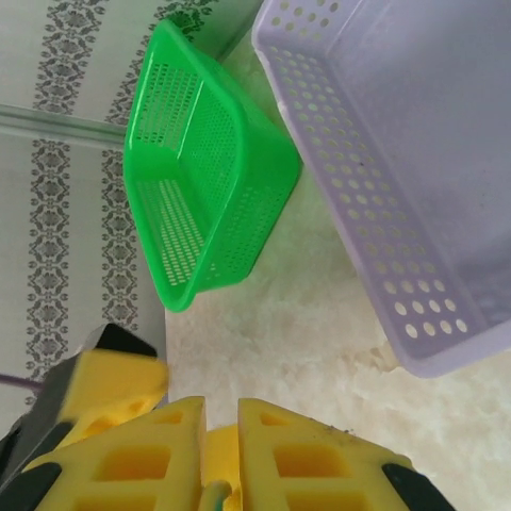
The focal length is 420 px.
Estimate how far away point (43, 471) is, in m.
0.063
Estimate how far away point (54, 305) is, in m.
0.768
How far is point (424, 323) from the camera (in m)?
0.252
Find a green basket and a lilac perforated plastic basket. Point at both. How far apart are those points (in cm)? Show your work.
Green basket: pixel (213, 170), depth: about 62.3 cm
Lilac perforated plastic basket: pixel (421, 105), depth: about 31.9 cm
Offset across the image: about 16.6 cm
Depth offset = 62.3 - 31.9 = 30.4 cm
Straight-line distance = sqrt(offset across the image^2 + depth offset^2) = sqrt(16.6^2 + 30.4^2) = 34.6 cm
